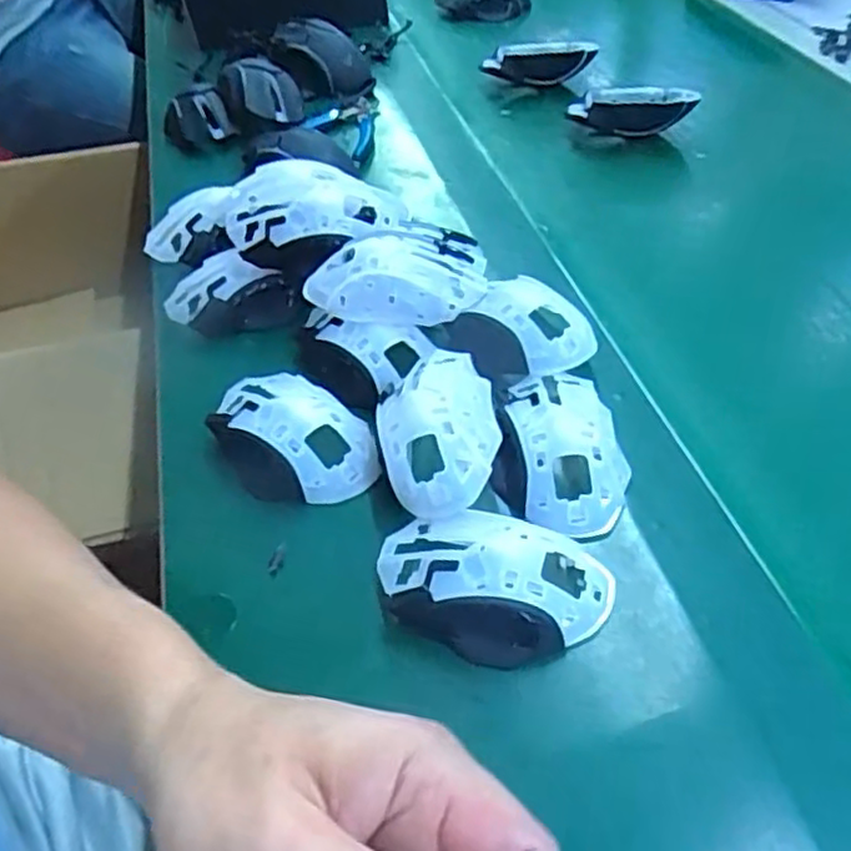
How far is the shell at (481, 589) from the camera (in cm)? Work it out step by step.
Endpoints: (380, 547), (604, 625)
Physical size ~ 11.8 cm
Size in the image = sqrt((604 - 380)**2 + (625 - 547)**2) = 237 px
Focal length ~ 770 px
Depth = focal length * physical size / size in the image = 770 * 11.8 / 237 = 38.3 cm
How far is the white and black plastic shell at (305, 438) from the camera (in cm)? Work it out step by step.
Endpoints: (213, 437), (375, 437)
Physical size ~ 9.7 cm
Size in the image = 375 - 213 = 162 px
Depth = focal length * physical size / size in the image = 770 * 9.7 / 162 = 46.1 cm
